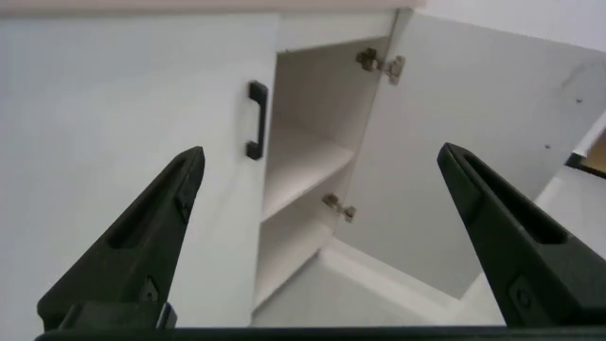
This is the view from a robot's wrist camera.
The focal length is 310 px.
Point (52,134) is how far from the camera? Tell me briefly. Point (52,134) sits about 9.0 inches away.
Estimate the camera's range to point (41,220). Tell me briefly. 9.8 inches.
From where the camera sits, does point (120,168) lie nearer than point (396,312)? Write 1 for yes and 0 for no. 1
